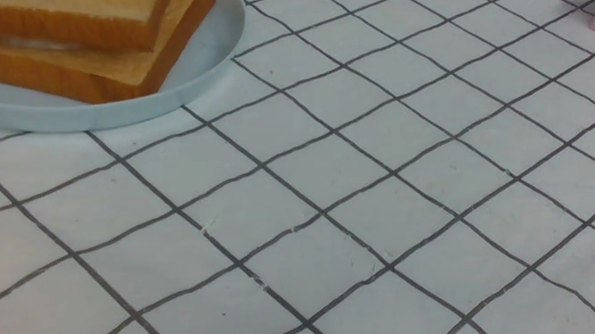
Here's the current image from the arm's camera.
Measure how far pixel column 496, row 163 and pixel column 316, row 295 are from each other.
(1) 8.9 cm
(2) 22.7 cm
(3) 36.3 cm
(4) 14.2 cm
(4) 14.2 cm
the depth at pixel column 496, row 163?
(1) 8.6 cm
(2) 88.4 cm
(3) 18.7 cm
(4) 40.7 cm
(4) 40.7 cm
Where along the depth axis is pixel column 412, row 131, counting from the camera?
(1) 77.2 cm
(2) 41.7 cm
(2) 41.7 cm
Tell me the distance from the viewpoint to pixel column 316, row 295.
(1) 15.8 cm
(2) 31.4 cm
(2) 31.4 cm
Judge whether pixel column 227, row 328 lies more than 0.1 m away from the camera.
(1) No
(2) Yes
(2) Yes
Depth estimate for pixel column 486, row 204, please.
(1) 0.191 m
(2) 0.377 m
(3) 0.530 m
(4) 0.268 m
(2) 0.377 m
